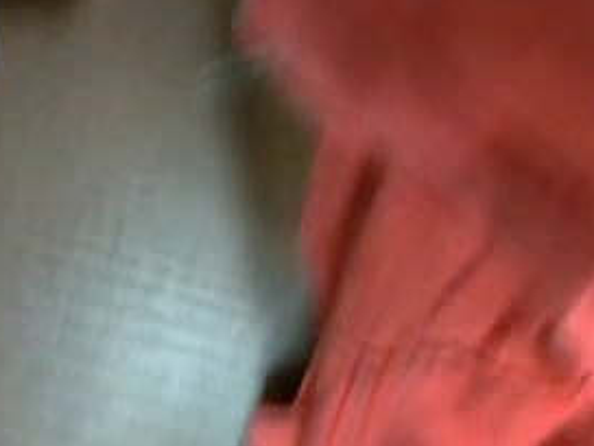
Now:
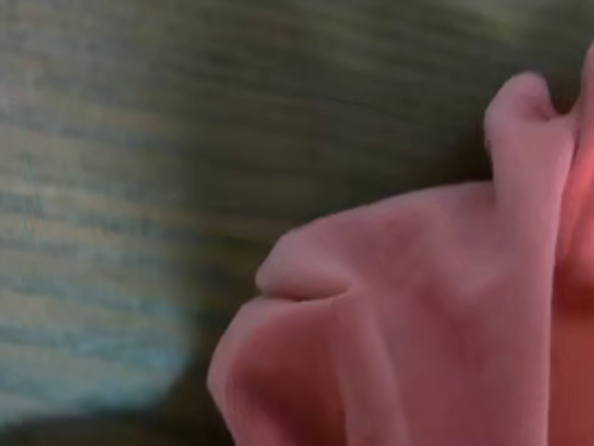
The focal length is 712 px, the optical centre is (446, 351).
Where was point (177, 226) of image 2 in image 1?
out of view
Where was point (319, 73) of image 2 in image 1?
out of view
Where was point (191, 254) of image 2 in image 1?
out of view
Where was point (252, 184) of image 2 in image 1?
out of view
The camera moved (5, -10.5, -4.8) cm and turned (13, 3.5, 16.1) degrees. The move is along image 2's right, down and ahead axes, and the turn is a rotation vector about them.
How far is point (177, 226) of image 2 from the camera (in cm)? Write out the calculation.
Match in image 1: out of view, so can't triangulate
Depth by eye ~ 18.7 cm
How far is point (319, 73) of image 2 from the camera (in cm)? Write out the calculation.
Match in image 1: out of view, so can't triangulate
Depth by eye ~ 19.3 cm
